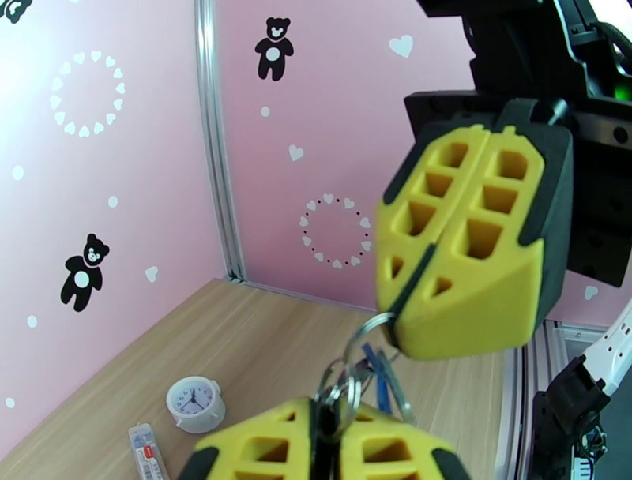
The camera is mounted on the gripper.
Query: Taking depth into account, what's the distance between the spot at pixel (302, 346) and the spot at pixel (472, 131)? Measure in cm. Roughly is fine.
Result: about 55 cm
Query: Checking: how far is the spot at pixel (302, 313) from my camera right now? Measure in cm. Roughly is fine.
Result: about 67 cm
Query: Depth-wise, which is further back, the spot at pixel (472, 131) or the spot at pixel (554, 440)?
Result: the spot at pixel (554, 440)
